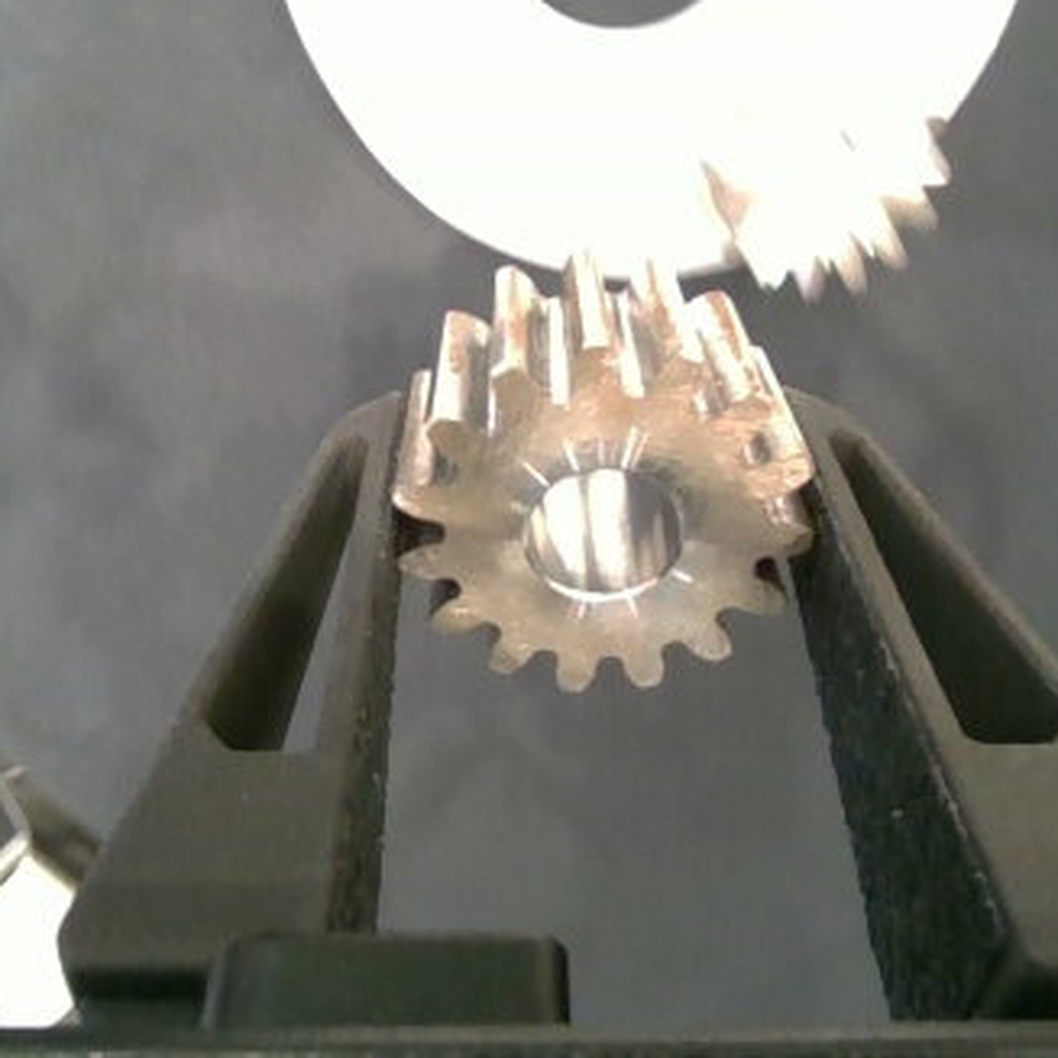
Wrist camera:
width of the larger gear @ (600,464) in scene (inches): 1.6
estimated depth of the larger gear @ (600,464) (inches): 4.0
